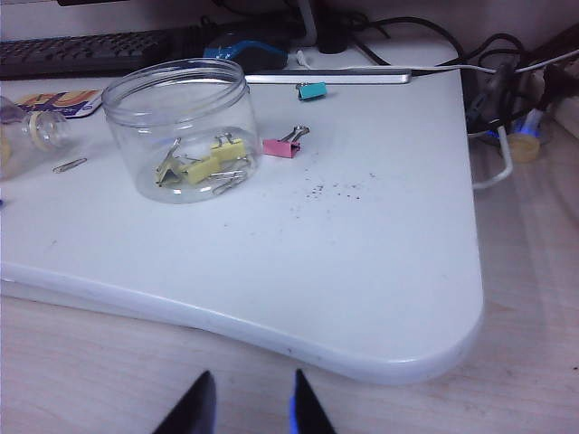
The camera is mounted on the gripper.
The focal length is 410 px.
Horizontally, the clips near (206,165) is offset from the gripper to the left.
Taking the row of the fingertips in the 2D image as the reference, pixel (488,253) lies above it.
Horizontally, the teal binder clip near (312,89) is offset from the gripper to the right.
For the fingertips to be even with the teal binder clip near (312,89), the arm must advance 0.34 m.
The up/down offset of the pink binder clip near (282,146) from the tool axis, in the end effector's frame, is 0.04 m down.
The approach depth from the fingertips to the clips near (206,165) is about 0.19 m.
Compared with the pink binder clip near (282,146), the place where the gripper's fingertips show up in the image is lower.
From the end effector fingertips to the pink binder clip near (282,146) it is 0.24 m.
